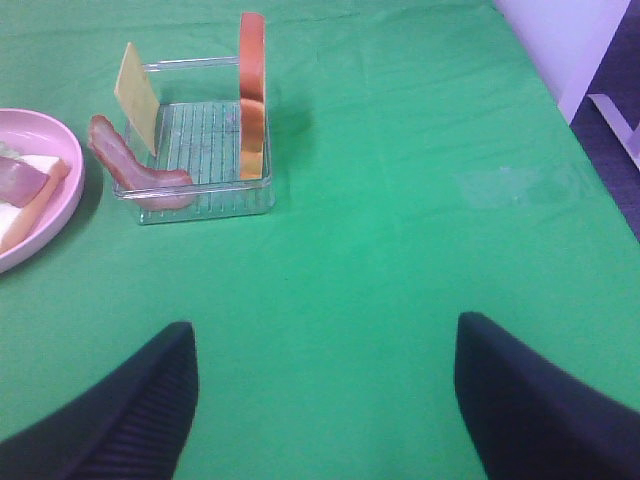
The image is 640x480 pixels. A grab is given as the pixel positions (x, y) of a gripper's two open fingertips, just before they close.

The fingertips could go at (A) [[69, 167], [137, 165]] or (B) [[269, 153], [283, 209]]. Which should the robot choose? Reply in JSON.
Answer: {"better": "A", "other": "off_balance"}

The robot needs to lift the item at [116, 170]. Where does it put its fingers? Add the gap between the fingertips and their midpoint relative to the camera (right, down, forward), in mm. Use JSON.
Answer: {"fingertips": [[173, 164], [175, 223]], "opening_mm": 73, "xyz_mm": [-132, -27, 454]}

